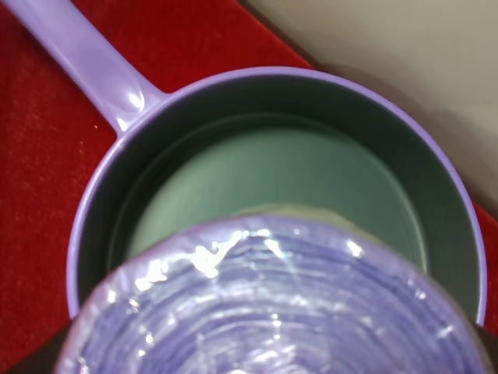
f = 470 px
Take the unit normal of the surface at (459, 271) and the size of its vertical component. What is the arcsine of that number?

15 deg.

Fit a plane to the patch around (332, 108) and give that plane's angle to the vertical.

9 deg.

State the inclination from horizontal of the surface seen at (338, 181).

3 deg.

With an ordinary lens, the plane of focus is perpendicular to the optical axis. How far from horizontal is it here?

14 deg.

